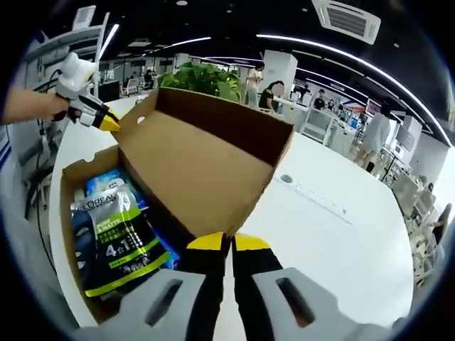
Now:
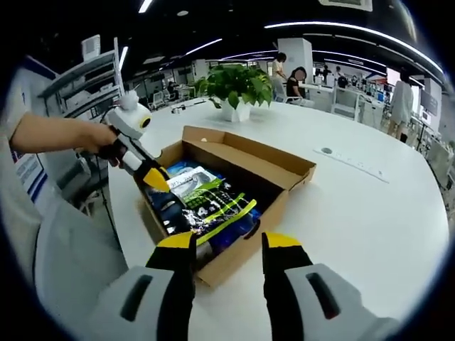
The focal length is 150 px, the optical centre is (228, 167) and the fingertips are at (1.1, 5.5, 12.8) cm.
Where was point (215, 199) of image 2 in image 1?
[126, 238]
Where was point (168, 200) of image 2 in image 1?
[83, 225]
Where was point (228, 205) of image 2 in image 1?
[137, 251]
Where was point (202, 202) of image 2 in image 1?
[112, 238]
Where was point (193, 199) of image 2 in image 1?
[105, 230]
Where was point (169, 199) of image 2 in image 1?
[84, 222]
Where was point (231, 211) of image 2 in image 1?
[140, 260]
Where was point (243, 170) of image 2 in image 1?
[163, 207]
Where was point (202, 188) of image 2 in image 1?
[118, 218]
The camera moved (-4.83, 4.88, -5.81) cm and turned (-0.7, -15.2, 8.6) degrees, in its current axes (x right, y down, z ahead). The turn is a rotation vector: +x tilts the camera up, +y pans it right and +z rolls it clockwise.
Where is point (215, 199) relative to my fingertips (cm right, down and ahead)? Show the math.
Match in image 1: (126, 238)
Lens distortion: too large to triangulate
Depth ≈ 21.6 cm
Right of the camera = (x - centre x) × depth / focal length = (215 - 228) × 21.6 / 150 = -1.9 cm
Down from the camera = (y - centre y) × depth / focal length = (199 - 167) × 21.6 / 150 = 4.6 cm
From the fingertips = (right, down, depth) - fingertips = (-1.9, 4.6, 21.6) - (1.1, 5.5, 12.8) = (-3.0, -0.9, 8.8) cm
Between the fingers? no
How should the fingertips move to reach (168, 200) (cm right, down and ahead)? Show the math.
Match in image 1: (83, 225)
Lens distortion: too large to triangulate
Depth ≈ 22.3 cm
Right of the camera ≈ -9.5 cm
Down from the camera ≈ 5.3 cm
From the fingertips = (right, down, depth) - fingertips = (-9.5, 5.3, 22.3) - (1.1, 5.5, 12.8) = (-10.6, -0.2, 9.5) cm
Between the fingers? no
